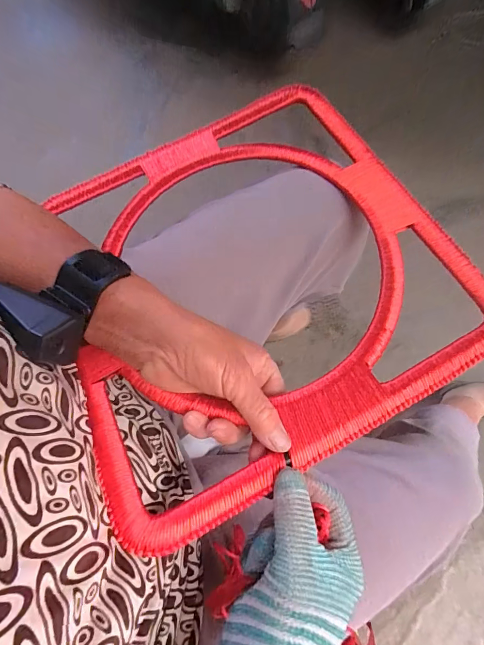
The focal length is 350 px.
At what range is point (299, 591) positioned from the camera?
0.20 m

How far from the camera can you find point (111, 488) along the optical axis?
24.4 cm

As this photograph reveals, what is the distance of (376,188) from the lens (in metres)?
0.32

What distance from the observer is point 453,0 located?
3.409ft

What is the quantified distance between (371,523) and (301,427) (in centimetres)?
17.7

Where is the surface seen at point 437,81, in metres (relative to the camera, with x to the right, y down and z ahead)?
(0.790, -0.976, 1.328)

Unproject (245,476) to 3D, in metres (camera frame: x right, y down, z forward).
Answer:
(0.003, 0.106, 0.246)

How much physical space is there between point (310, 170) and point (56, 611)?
362 millimetres

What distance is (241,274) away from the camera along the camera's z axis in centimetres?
34.8

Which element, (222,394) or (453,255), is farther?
(453,255)

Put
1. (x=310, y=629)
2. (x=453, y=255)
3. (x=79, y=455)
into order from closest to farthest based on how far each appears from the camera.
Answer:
(x=310, y=629)
(x=79, y=455)
(x=453, y=255)

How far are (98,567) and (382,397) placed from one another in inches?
8.11

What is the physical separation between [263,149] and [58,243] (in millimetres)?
218

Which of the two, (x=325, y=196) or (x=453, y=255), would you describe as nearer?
(x=453, y=255)

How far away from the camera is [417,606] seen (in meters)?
0.69

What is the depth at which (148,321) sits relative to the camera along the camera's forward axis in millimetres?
245

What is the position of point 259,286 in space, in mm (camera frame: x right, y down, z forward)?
(19, -37, 348)

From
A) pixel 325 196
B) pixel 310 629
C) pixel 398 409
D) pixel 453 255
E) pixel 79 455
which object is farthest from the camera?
pixel 325 196

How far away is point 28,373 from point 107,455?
0.08 metres

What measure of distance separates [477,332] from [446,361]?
0.119 ft

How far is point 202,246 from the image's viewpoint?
1.135 ft

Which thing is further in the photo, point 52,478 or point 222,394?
point 222,394

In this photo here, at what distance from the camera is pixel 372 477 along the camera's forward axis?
367 mm
